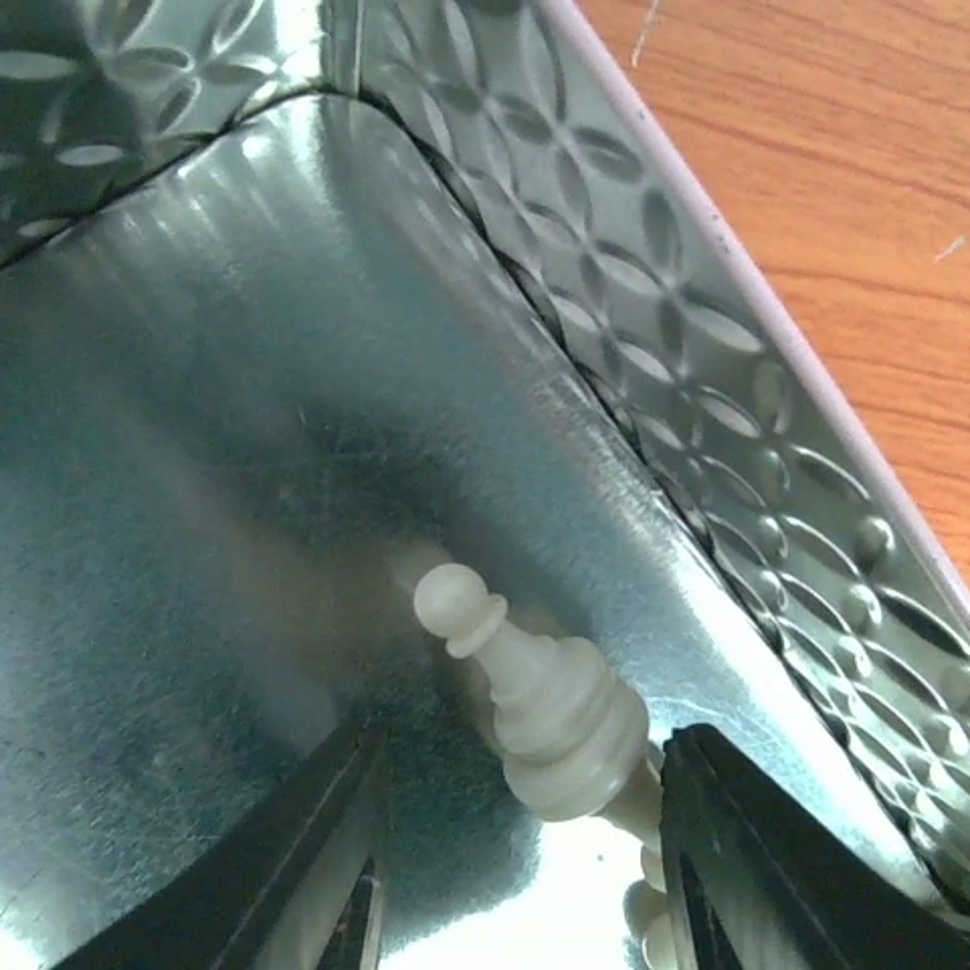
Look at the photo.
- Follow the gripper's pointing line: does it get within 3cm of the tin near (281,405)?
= no
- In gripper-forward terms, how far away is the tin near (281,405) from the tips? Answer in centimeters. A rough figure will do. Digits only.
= 2
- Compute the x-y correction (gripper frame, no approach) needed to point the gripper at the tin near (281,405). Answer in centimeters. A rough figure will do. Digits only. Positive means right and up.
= (-3, 4)
